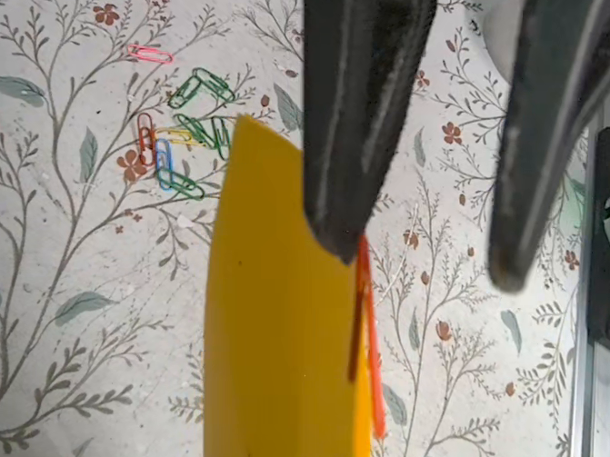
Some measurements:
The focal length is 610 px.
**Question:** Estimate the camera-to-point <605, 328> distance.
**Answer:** about 44.3 cm

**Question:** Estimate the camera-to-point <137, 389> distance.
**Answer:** about 29.7 cm

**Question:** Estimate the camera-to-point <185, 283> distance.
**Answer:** about 32.3 cm

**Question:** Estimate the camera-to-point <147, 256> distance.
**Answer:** about 31.8 cm

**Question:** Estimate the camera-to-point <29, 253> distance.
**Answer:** about 29.5 cm

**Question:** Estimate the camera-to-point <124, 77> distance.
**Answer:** about 34.5 cm

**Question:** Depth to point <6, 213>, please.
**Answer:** about 29.5 cm

